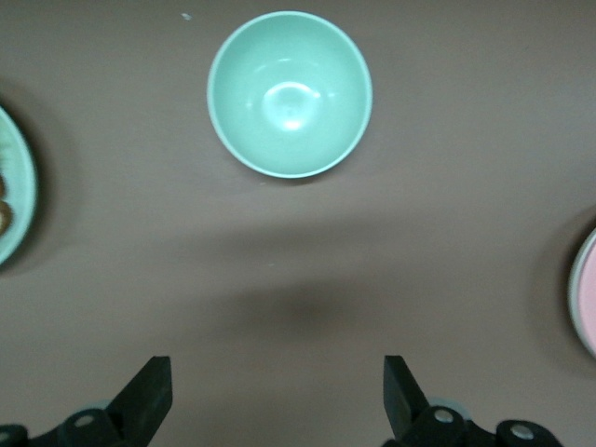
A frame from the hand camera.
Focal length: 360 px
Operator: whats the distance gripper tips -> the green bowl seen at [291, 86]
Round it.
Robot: The gap is 26 cm.
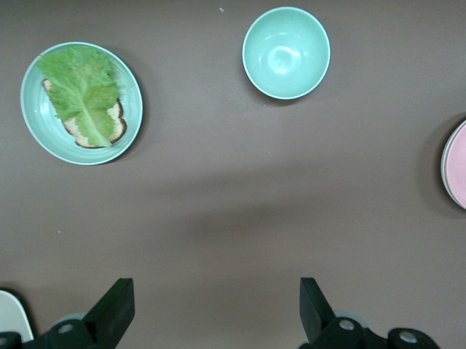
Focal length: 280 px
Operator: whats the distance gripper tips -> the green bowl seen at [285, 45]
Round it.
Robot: The gap is 42 cm.
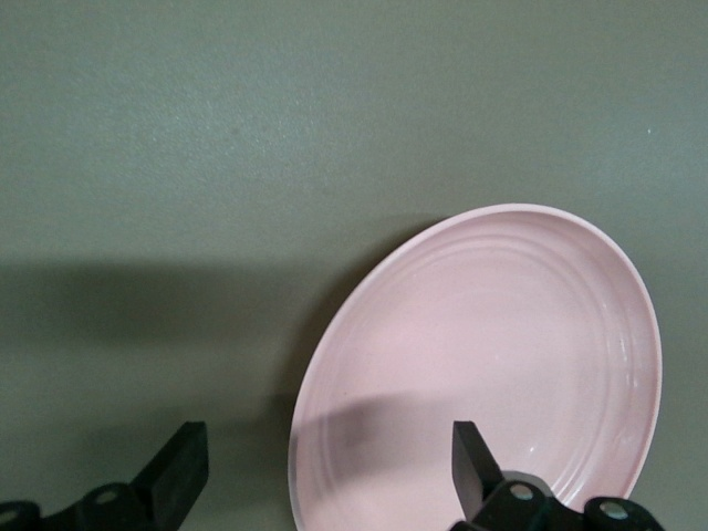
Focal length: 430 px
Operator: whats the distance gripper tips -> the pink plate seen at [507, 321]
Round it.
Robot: The gap is 10 cm.
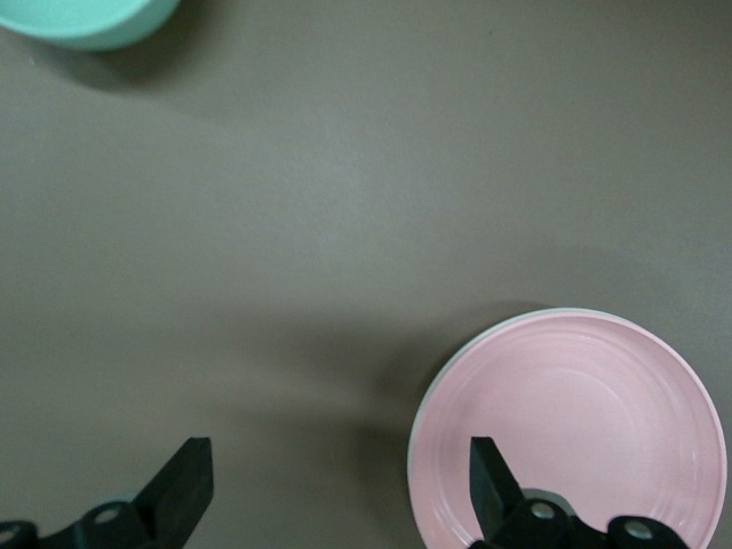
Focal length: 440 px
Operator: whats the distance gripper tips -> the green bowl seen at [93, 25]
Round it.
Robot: The gap is 24 cm.
